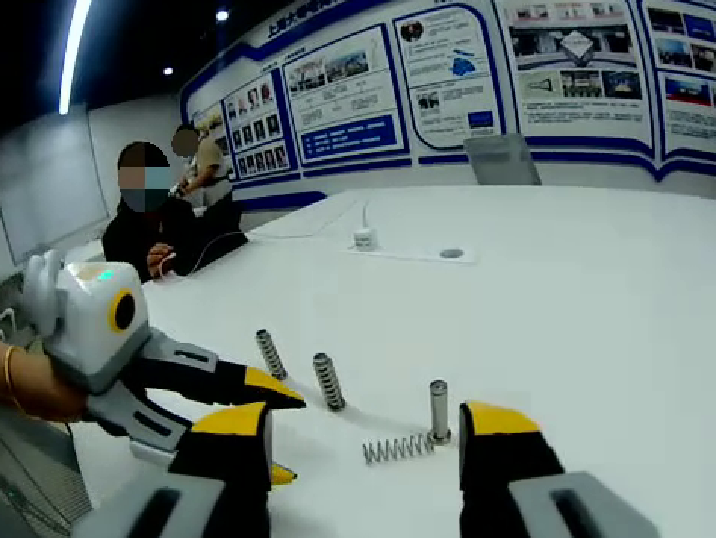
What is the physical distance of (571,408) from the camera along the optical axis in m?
0.195

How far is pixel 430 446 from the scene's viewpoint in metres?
0.203

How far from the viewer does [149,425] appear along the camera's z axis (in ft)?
0.457

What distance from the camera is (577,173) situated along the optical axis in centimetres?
164.7

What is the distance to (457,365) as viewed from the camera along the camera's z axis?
28.2cm

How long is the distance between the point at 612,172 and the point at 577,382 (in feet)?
6.710

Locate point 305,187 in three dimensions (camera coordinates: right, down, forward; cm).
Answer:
(-53.9, -82.3, 311.5)

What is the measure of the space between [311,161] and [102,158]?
3.156 m

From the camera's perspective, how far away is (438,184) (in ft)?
7.546

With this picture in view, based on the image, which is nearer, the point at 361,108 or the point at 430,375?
the point at 430,375

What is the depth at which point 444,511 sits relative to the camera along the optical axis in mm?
154

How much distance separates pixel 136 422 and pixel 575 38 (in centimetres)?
233.8

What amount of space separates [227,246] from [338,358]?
60.6 centimetres

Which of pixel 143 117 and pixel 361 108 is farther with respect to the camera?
pixel 143 117

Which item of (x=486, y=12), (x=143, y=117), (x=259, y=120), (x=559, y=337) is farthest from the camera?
(x=143, y=117)

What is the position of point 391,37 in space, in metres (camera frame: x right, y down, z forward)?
(0.235, -1.714, 1.896)

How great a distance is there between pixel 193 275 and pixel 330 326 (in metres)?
0.475

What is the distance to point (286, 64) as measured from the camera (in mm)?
2518

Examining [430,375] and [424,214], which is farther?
[424,214]

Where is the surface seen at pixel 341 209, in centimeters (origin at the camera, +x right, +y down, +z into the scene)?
(-5.4, -18.9, 100.9)

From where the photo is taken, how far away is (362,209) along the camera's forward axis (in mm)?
954

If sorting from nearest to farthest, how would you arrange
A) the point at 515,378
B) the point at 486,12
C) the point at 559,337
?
the point at 515,378, the point at 559,337, the point at 486,12

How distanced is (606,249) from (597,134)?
169.7 cm
